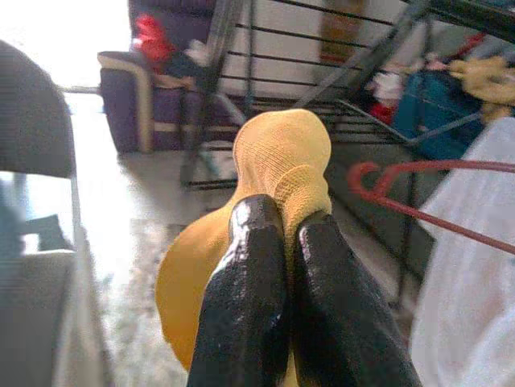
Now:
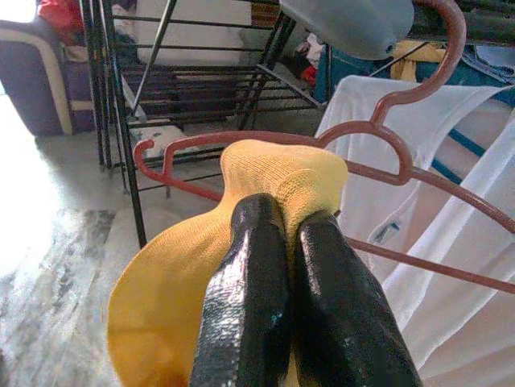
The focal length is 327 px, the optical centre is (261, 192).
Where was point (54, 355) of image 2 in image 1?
[151, 356]
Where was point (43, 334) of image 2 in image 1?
[140, 335]
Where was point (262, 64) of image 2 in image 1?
[343, 99]
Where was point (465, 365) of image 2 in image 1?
out of view
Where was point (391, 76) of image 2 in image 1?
[479, 119]
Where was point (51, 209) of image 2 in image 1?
[136, 219]
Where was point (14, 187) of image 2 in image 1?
[103, 196]
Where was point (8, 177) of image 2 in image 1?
[97, 187]
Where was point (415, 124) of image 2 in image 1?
out of view
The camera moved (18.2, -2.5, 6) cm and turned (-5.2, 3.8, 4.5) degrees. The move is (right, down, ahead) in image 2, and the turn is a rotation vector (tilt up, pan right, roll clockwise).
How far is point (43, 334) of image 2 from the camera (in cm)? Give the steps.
In image 1: (140, 335)
Lens distortion: small
With the camera's turn undone = (140, 335) rotated by (5.2, -3.8, -4.5) degrees = (130, 314)
Disparity in x = 130 - 43 = 87 px
Pixels from centre = 130 - 261 = -131 px
Depth = (focal length × move right - pixels from centre × move ahead) / disparity = (327 × 18.2 - (-131) × 6) / 87 = (5951.4 - (-786)) / 87 = 6737.4 / 87 = 77.4 cm
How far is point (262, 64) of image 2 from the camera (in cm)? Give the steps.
In image 1: (343, 99)
Lens distortion: small
With the camera's turn undone = (343, 99) rotated by (5.2, -3.8, -4.5) degrees = (314, 62)
Disparity in x = 314 - 262 = 52 px
Pixels from centre = 314 - 261 = 53 px
Depth = (focal length × move right - pixels from centre × move ahead) / disparity = (327 × 18.2 - 53 × 6) / 52 = (5951.4 - 318) / 52 = 5633.4 / 52 = 108.3 cm
